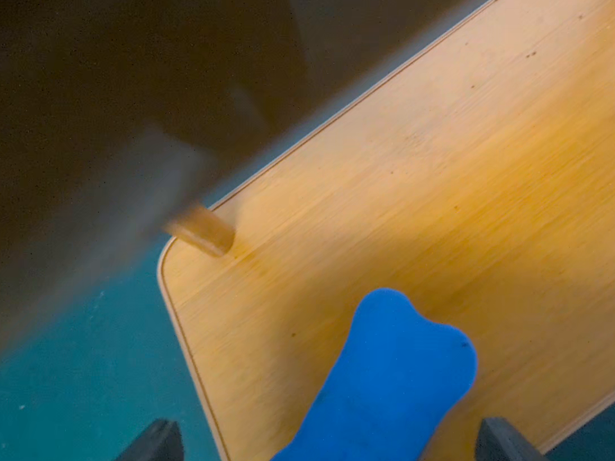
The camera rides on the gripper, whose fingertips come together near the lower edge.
### Which direction, left or right, aligns the end effector with the blue eraser at (402,373)?
right

### How far in front of the end effector tip, along its axis, is the blue eraser at (402,373)? Use mm.
18

